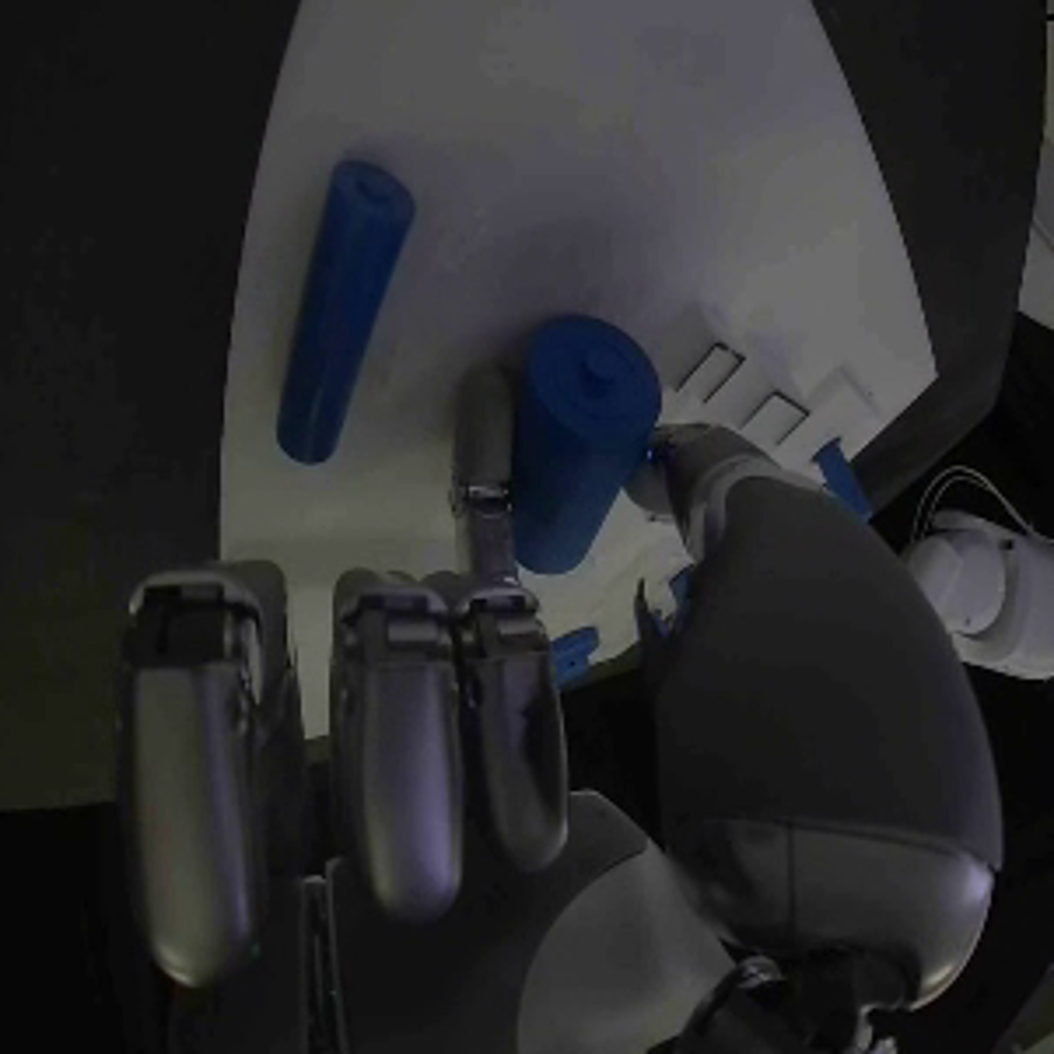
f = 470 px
How far from the camera would you say the blue cylinder at (x=369, y=211) is (m)? Answer in JSON.
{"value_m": 0.061}
